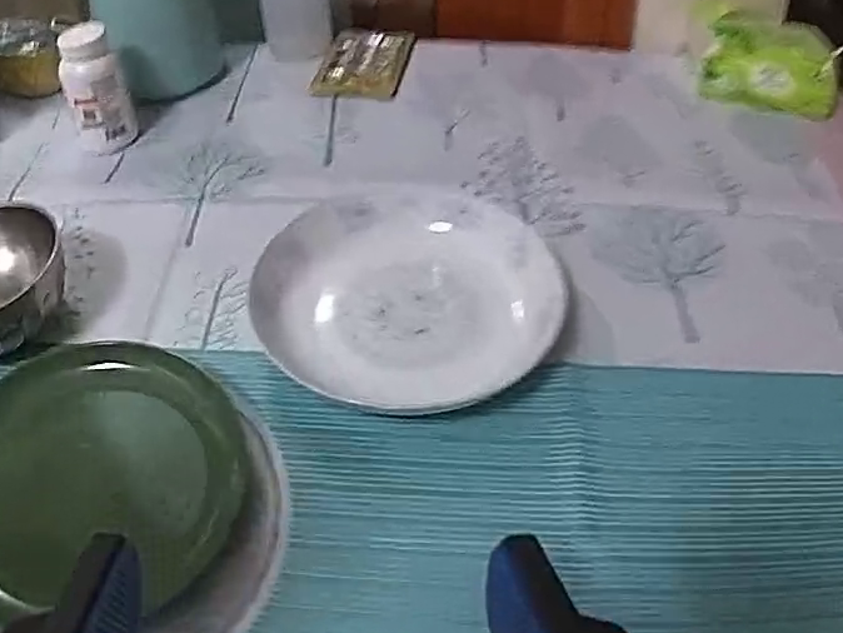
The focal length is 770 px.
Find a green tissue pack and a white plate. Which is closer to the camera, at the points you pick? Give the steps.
Green tissue pack: at (758, 61), depth ≈ 55.4 cm
White plate: at (404, 304), depth ≈ 44.9 cm
Depths: 44.9 < 55.4
Closer to the camera: white plate
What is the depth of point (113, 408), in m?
0.41
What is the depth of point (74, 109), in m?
0.56
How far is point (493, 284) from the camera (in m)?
0.45
